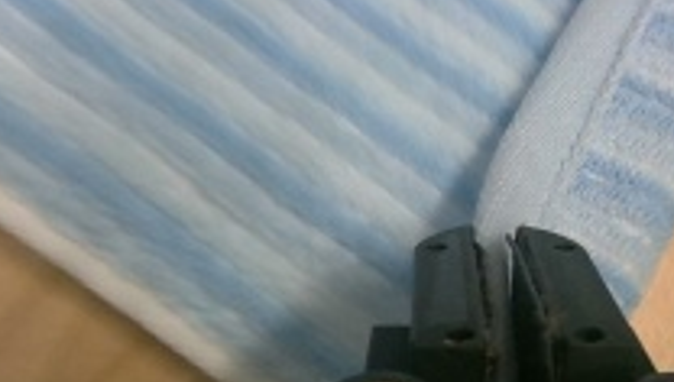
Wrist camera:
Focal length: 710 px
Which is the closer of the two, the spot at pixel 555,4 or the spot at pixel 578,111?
the spot at pixel 578,111
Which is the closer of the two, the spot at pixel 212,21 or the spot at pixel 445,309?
the spot at pixel 445,309
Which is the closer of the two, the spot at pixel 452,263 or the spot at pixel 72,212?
the spot at pixel 452,263
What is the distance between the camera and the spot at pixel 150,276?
126 mm
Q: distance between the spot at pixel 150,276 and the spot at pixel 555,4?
106 mm
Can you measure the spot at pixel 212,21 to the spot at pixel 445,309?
83 mm
